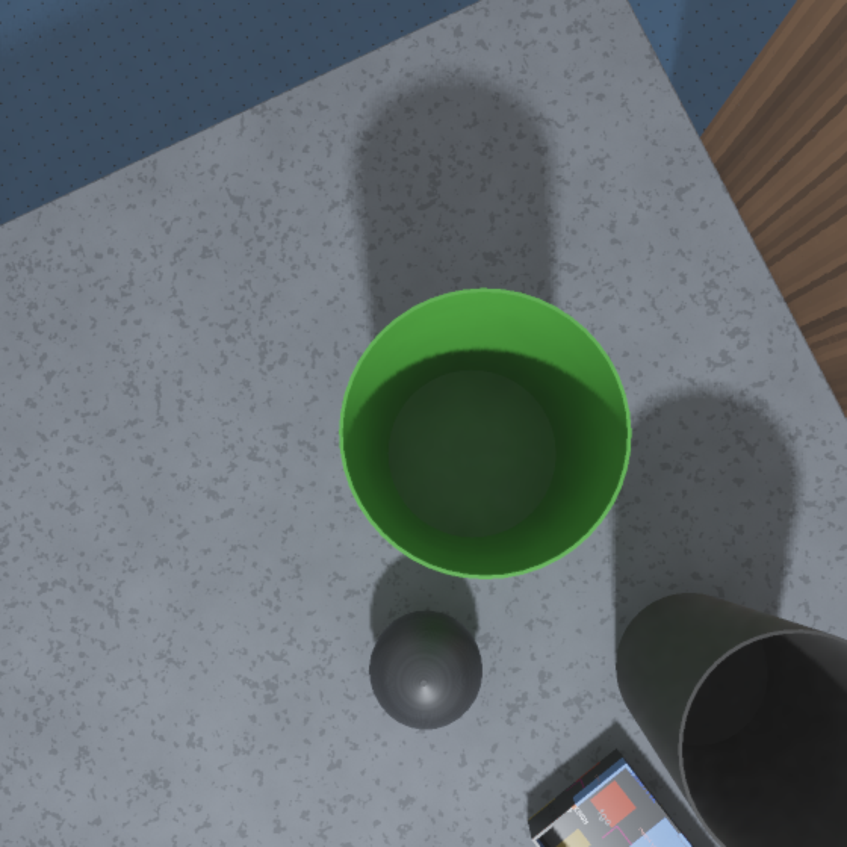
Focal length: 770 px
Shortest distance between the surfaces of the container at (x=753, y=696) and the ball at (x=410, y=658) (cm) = 8.3
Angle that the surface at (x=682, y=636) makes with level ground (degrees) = 88
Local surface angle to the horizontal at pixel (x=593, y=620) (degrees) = 0
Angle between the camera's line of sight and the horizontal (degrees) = 85
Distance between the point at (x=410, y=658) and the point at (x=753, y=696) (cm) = 22.0
